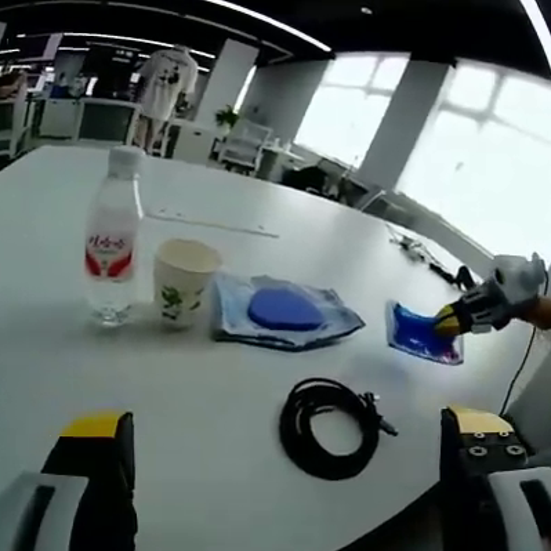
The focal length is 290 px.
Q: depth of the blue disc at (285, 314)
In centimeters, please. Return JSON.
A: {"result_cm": 38.6}
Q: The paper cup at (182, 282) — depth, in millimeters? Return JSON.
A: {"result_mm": 269}
